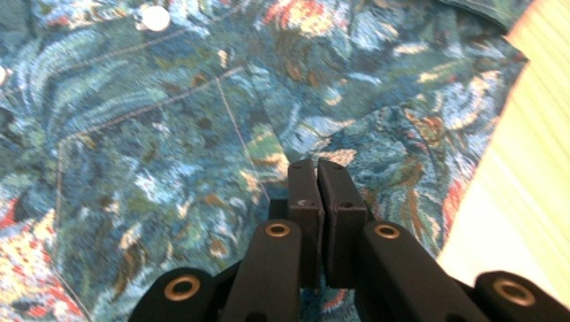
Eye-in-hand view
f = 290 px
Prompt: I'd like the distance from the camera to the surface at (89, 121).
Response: 13.4 cm

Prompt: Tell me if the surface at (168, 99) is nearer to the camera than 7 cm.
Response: no

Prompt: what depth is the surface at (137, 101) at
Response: 13.8 cm

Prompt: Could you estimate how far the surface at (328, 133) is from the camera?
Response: 14.0 cm

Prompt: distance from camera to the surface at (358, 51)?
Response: 15.1 cm

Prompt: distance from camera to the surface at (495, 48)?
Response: 15.6 cm

